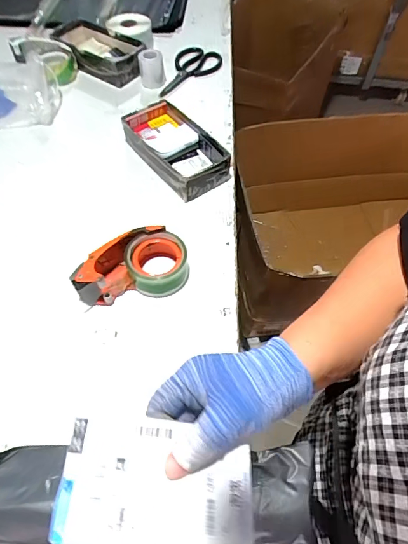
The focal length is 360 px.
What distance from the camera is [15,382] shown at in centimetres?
48.4

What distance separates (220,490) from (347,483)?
168mm

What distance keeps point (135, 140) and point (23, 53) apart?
43.1cm

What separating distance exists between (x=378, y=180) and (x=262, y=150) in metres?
0.48

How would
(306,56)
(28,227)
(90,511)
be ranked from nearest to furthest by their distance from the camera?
(90,511) < (28,227) < (306,56)

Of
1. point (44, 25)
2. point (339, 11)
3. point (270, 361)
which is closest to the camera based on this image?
point (270, 361)

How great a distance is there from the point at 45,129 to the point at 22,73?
0.21 metres

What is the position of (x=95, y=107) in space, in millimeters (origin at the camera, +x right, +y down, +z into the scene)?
(-236, -359, 792)

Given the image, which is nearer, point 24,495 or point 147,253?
point 24,495

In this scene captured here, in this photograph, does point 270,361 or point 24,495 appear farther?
point 24,495

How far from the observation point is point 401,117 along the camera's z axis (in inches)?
45.02

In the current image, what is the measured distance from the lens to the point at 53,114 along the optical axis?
2.470 ft

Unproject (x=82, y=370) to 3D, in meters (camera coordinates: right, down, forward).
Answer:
(-0.159, 0.129, 0.478)

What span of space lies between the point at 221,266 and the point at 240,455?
0.34 meters

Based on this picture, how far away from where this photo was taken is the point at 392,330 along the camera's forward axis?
0.24 metres

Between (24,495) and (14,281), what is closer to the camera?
(24,495)

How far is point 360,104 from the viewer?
2.02 meters

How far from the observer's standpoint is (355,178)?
52.50 inches

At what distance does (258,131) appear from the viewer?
1.11 metres

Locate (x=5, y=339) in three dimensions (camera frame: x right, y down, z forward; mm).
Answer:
(-293, 99, 537)

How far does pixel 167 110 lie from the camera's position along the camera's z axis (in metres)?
0.70

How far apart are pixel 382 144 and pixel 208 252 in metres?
0.96

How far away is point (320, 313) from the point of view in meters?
0.32
